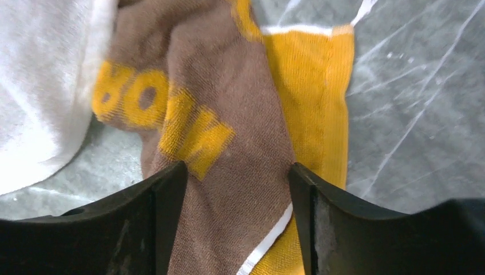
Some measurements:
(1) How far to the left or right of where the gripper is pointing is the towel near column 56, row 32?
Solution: left: 10.3 centimeters
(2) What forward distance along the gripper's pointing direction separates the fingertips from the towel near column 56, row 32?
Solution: 5.2 centimeters
